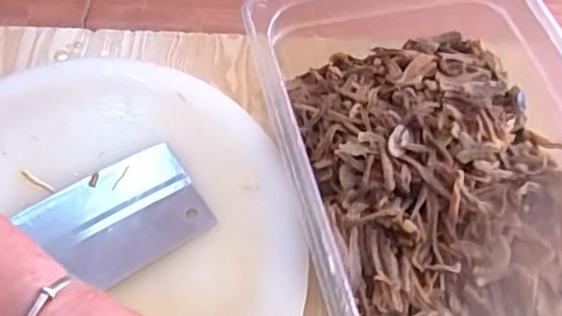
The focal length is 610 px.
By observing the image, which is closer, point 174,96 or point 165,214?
point 165,214

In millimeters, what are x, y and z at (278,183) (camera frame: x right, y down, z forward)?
(-3, 20, 522)

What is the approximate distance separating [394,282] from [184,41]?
311 millimetres

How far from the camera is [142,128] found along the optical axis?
0.54 meters

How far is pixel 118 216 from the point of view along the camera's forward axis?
0.49m

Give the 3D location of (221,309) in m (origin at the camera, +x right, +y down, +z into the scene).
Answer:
(-0.045, 0.112, 0.469)

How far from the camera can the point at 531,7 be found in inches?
21.83

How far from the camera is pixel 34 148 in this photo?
1.716 feet

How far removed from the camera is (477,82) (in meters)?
0.55

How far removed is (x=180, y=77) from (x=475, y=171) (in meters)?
0.27

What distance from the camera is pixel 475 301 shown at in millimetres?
500

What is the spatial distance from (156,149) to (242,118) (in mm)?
81

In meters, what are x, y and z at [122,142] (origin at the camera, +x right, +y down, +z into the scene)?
(-0.140, -0.014, 0.530)

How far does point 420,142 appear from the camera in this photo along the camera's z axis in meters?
0.50

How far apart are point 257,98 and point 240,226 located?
0.14m

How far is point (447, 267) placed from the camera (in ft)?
1.62

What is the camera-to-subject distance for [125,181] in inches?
19.98

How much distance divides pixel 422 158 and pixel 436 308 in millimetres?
115

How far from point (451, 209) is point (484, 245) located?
0.138 feet

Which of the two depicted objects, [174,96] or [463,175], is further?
[174,96]
